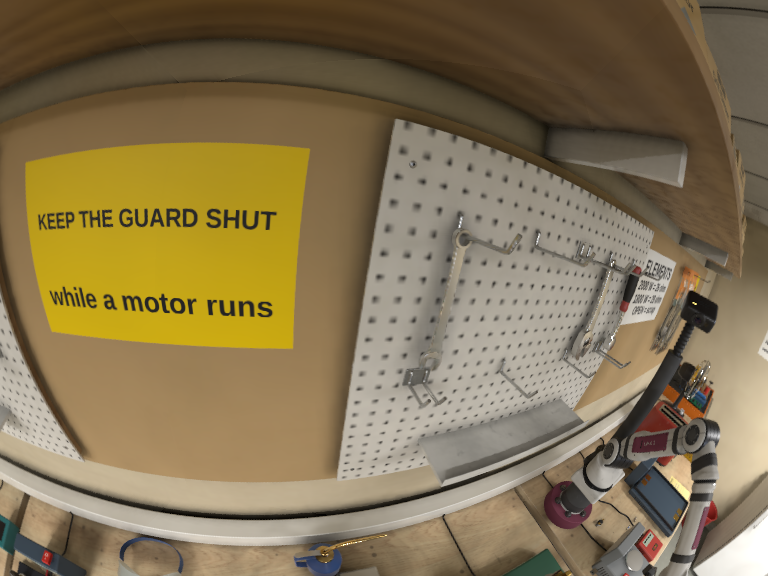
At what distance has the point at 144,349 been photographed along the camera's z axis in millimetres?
264

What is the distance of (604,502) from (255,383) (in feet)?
3.771

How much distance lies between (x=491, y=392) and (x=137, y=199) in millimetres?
559

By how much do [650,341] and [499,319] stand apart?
39.98 inches

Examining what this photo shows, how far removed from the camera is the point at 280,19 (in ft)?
0.501

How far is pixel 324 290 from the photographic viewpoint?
309mm

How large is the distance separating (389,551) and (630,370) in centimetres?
105.8

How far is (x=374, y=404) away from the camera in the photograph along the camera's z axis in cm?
37.5

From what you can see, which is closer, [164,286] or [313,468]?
[164,286]

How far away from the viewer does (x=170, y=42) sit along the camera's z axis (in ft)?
0.511

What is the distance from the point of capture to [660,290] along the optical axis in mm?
653

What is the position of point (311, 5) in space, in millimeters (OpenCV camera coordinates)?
(-52, -201, 134)

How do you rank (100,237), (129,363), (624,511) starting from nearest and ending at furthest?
(100,237)
(129,363)
(624,511)

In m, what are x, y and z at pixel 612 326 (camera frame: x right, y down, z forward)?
(0.538, 0.091, 0.536)

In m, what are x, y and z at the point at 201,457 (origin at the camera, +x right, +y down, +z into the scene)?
(-0.301, 0.279, 0.358)

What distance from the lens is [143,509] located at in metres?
0.369

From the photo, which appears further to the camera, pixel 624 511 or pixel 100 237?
pixel 624 511

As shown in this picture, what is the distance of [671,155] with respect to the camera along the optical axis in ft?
0.537

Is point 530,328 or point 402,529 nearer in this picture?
point 530,328

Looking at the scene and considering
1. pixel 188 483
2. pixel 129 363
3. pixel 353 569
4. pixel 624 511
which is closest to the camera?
pixel 129 363

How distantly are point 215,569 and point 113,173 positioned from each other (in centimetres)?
77.4

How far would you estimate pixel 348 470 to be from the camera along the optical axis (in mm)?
432

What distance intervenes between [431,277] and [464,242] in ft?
0.173
